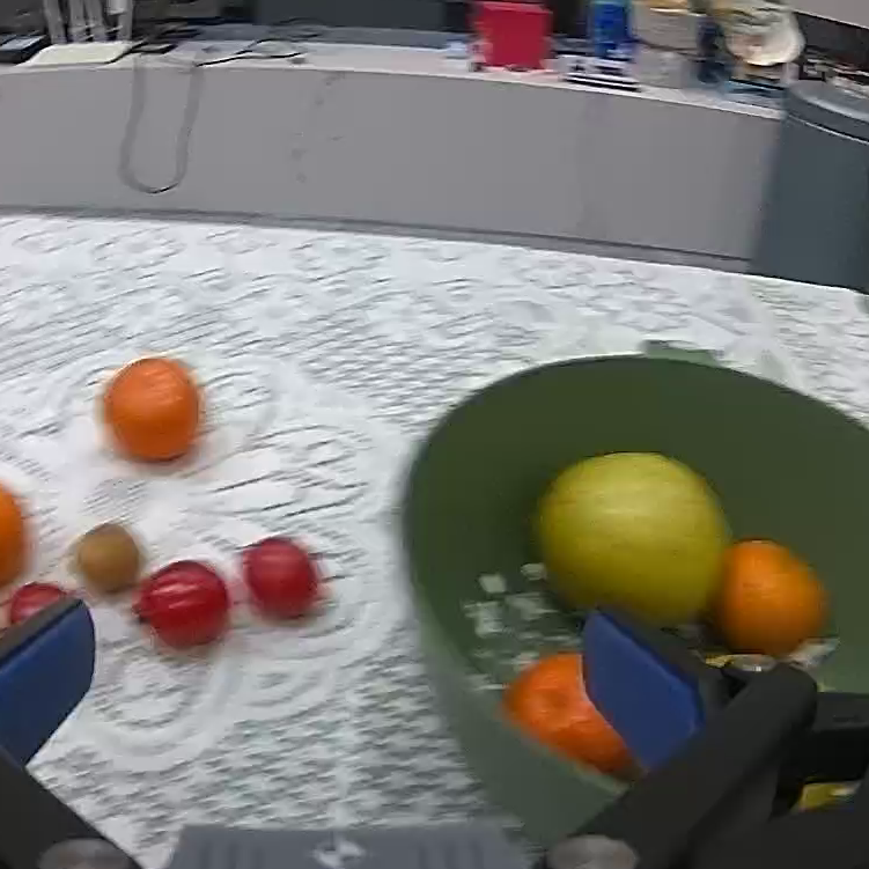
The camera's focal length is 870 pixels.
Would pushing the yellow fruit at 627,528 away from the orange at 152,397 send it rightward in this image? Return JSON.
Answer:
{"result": "yes"}
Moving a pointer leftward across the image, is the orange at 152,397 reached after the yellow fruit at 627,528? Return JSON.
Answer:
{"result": "yes"}
